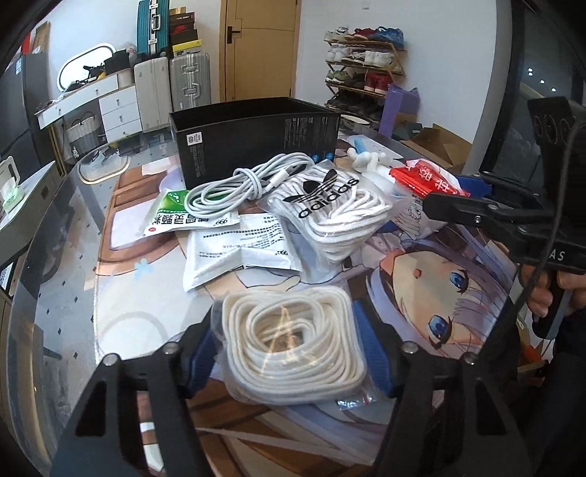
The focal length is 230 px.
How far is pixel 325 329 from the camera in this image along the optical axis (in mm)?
97

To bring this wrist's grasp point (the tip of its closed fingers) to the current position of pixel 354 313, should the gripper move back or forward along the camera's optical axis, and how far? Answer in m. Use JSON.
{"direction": "back", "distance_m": 0.024}

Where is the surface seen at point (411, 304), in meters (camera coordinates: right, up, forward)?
(0.082, -0.041, 0.135)

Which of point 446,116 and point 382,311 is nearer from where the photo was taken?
point 382,311

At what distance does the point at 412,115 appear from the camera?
1.27 m

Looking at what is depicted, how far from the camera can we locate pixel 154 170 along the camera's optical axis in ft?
0.85

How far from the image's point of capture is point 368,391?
0.09 metres

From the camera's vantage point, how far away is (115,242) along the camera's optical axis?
0.530 feet

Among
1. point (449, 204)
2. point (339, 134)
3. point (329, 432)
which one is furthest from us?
point (339, 134)

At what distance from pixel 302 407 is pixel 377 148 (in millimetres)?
396

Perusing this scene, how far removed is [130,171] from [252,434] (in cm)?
35.1

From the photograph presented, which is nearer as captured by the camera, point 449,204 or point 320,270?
point 449,204

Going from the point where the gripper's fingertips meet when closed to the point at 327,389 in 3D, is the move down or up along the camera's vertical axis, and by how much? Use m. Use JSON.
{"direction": "down", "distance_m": 0.026}

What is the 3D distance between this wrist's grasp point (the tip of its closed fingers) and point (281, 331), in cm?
3.5

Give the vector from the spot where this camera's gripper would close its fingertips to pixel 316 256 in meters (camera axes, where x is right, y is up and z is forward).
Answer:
(0.018, 0.026, 0.035)

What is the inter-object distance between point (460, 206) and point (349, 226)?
74 millimetres

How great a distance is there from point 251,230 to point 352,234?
80mm

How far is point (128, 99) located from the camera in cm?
119.6

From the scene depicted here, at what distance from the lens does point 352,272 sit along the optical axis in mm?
154

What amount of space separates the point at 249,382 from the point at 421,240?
184 mm

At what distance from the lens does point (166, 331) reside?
0.370 ft

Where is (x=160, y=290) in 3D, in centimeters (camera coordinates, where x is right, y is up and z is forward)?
(-9.0, -3.2, 13.4)

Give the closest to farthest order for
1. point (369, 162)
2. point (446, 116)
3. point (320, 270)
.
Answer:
1. point (320, 270)
2. point (369, 162)
3. point (446, 116)

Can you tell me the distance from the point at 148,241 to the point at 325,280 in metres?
0.15

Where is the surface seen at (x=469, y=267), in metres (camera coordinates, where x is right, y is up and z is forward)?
(0.166, -0.022, 0.161)

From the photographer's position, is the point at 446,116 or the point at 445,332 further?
the point at 446,116

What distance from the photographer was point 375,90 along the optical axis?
4.188 feet
